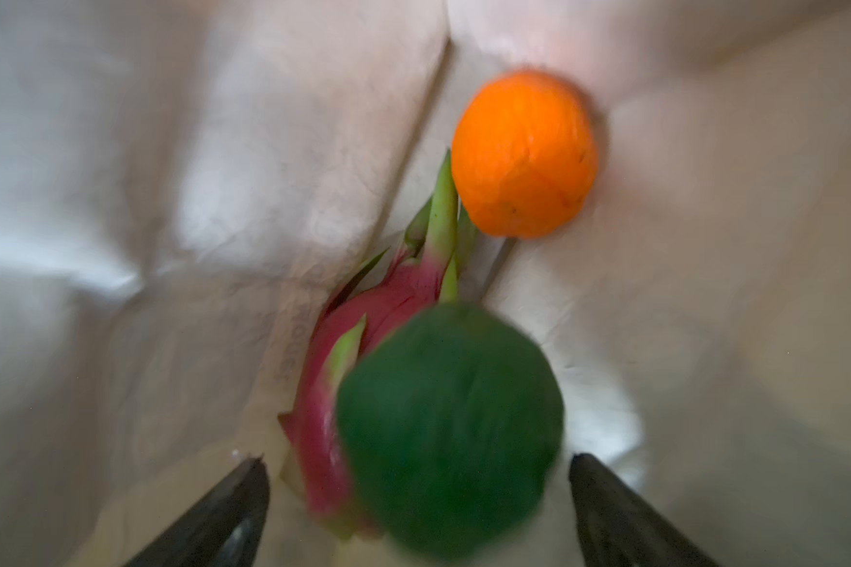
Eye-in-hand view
Prompt: Must the gripper travel right to line up horizontally with the pink dragon fruit at column 322, row 398, which stays where it is?
Response: no

Prompt: Looking through the camera, how would the pink dragon fruit at column 322, row 398 have to move, left/right, up/down and forward/back, to end up at the orange at column 523, row 150?
Response: right by 8.2 cm; up by 9.4 cm; back by 0.7 cm

